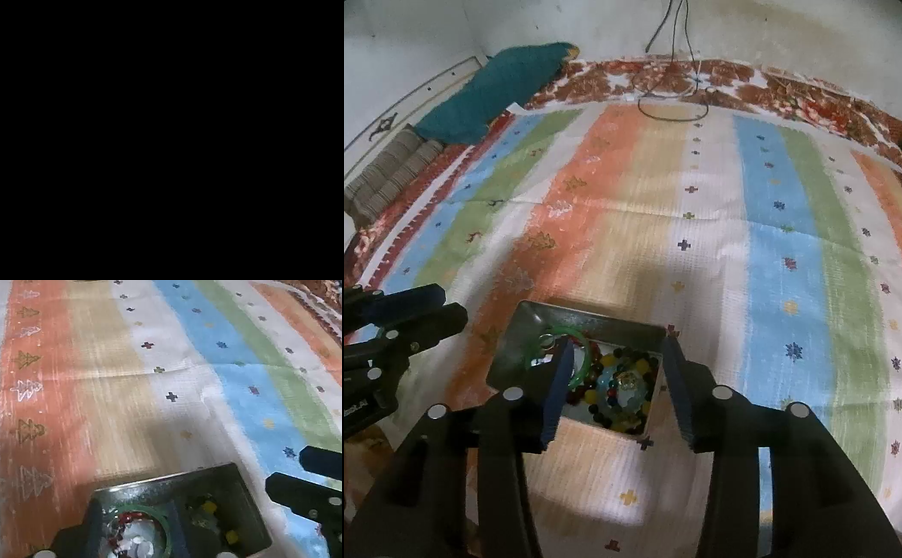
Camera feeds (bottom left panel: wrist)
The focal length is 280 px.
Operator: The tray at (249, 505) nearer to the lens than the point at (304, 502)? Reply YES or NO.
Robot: NO
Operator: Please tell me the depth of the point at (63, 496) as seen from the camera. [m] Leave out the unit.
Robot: 0.254
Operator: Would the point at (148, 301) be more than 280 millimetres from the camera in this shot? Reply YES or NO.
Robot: YES
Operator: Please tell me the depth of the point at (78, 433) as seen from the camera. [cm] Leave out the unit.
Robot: 30.6
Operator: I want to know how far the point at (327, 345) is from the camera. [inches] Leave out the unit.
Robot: 25.9
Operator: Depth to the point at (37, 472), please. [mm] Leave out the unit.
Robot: 259
